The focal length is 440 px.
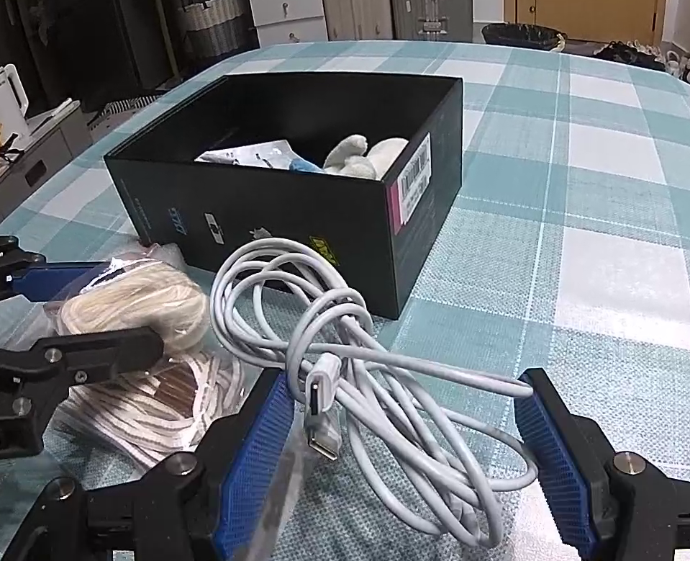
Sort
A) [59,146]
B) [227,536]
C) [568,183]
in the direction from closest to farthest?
[227,536], [568,183], [59,146]

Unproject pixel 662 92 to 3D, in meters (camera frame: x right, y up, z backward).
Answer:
(0.345, 0.210, -0.362)

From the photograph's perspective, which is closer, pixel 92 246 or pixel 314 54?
pixel 92 246

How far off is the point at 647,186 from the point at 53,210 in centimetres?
50.2

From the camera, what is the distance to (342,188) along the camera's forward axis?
0.162m

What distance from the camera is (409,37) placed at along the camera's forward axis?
1.716m

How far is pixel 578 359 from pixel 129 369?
0.188m

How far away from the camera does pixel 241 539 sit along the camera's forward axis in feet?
0.250

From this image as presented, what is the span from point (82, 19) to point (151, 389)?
2.622m

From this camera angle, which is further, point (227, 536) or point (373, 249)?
point (373, 249)

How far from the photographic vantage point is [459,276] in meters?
0.216

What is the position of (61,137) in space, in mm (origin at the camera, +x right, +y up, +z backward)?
(-808, 383, -1001)

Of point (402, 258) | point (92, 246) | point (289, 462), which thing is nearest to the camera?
point (289, 462)

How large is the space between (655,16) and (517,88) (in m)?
2.340

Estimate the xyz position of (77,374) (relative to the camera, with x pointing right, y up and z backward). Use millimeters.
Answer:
(-100, -34, -139)

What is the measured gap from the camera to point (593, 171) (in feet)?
0.879

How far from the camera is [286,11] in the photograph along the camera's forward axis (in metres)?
1.743

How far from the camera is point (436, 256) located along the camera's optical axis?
0.229 m

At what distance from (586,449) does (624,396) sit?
10.0 centimetres

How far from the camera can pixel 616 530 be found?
0.188ft

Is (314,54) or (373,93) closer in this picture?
(373,93)

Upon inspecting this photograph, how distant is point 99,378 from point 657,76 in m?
0.611

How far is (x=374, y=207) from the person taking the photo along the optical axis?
0.532 feet
